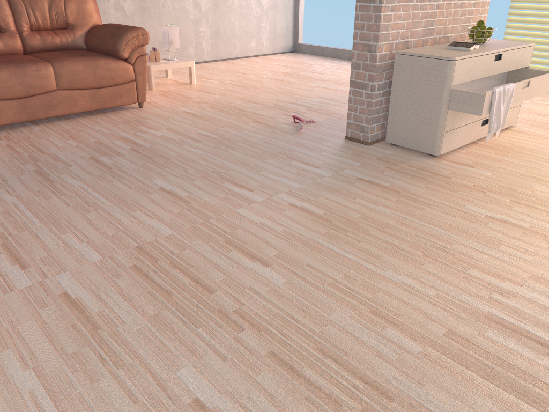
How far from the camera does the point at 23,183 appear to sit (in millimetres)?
2574

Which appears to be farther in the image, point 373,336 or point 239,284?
point 239,284

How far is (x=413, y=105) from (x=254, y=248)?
1623 millimetres

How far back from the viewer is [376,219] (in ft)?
7.30

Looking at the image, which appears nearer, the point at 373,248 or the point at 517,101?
the point at 373,248

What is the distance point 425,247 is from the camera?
2.00m

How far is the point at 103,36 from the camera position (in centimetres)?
399

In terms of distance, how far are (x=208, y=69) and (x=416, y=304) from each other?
193 inches

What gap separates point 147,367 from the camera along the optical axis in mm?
1361

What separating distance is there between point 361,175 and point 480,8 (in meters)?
1.96

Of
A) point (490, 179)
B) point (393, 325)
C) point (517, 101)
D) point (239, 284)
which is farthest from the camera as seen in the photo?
point (517, 101)

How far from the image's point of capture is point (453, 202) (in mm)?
2402

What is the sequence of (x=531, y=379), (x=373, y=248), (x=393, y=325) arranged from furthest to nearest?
(x=373, y=248)
(x=393, y=325)
(x=531, y=379)

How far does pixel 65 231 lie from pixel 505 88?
2.52 m

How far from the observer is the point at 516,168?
9.36 feet

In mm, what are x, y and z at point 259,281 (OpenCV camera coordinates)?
(-56, 280, 1754)

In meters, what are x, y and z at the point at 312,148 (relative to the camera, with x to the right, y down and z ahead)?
(0.25, -0.38, 3.15)

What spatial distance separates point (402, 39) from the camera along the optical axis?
10.2 ft

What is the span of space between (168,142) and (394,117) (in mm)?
1526

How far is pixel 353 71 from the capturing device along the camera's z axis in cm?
315

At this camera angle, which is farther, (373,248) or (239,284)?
(373,248)

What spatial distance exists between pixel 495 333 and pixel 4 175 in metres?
2.58

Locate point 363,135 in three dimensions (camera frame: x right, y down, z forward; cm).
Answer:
(61, -48, 323)
